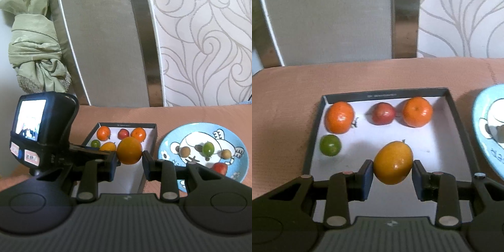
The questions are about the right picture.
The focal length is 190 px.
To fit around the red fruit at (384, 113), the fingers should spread 1.2 inches.
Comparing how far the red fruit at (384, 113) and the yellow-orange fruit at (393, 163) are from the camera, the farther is the red fruit.
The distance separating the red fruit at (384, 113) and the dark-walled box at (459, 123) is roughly 3.7 inches.
